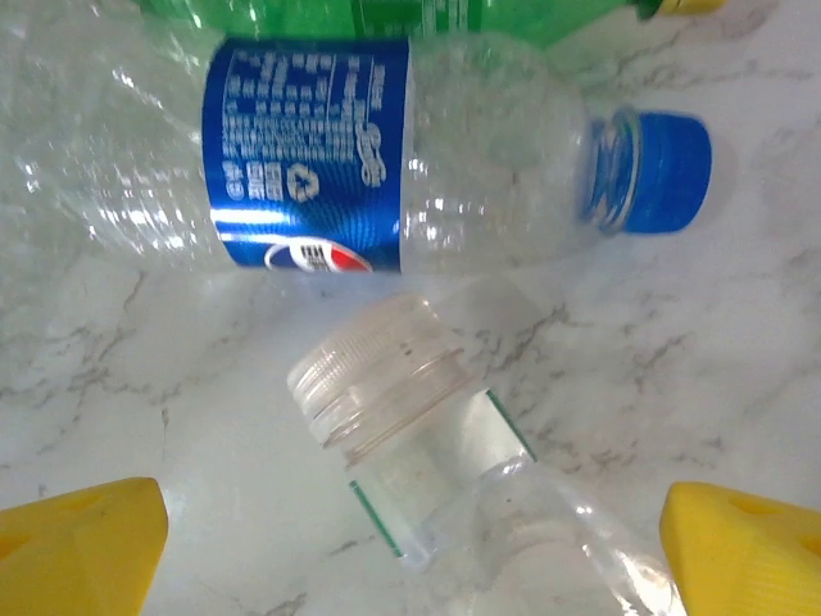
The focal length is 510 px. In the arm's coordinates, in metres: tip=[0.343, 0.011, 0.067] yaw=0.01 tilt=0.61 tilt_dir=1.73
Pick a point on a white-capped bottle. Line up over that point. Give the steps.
White-capped bottle: pixel (423, 436)
Where the gripper would land: (423, 486)
Offset right in the image: about 0.000 m
Offset up in the image: about 0.012 m
Image right, in the arm's axes = (cos(yaw), sin(yaw)) = (cos(0.01), sin(0.01)) = (1.000, 0.010)
Image up, in the arm's axes = (-sin(yaw), cos(yaw)) = (-0.010, 1.000)
Move = offset right * image right + offset up * image up = 0.000 * (1.000, 0.010) + 0.012 * (-0.010, 1.000) = (0.000, 0.012) m
Goal = tip + move = (0.343, 0.011) + (0.000, 0.012) = (0.343, 0.023) m
Length of the move = sqrt(0.000^2 + 0.012^2) = 0.012 m
Lined up to begin with (within 0.02 m)? 0.012 < 0.02, so yes
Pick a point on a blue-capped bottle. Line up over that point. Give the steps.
Blue-capped bottle: pixel (385, 167)
Where the gripper would land: (423, 486)
Offset right in the image: about -0.006 m
Offset up in the image: about 0.067 m
Image right, in the arm's axes = (cos(yaw), sin(yaw)) = (cos(0.01), sin(0.01)) = (1.000, 0.010)
Image up, in the arm's axes = (-sin(yaw), cos(yaw)) = (-0.010, 1.000)
Move = offset right * image right + offset up * image up = -0.006 * (1.000, 0.010) + 0.067 * (-0.010, 1.000) = (-0.007, 0.067) m
Goal = tip + move = (0.343, 0.011) + (-0.007, 0.067) = (0.336, 0.078) m
Length of the move = sqrt((-0.007)^2 + 0.067^2) = 0.067 m
Lined up to begin with (within 0.02 m)? 0.067 >= 0.02, so no
